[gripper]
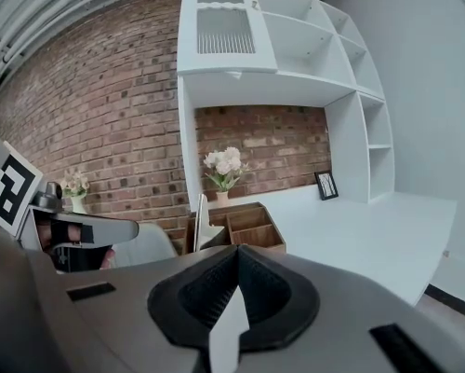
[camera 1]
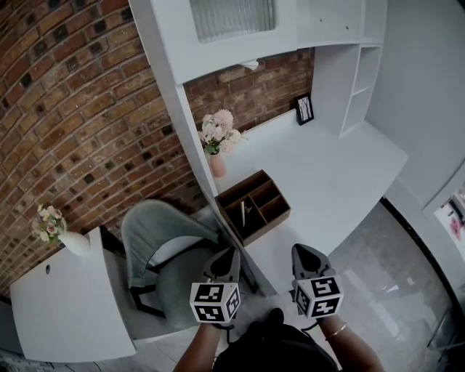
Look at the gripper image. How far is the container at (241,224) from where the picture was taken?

Depth: 0.34m.

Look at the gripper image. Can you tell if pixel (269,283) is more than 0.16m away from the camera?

No

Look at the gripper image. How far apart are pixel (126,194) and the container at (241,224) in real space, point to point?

~0.65m

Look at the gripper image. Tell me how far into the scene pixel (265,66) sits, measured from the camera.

I'd estimate 0.33m.

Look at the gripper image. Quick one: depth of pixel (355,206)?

About 0.50m from the camera.

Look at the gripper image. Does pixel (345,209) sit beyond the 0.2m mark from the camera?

Yes

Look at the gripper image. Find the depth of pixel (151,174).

Roughly 0.64m from the viewpoint.

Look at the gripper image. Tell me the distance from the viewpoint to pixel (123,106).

Approximately 0.57m.

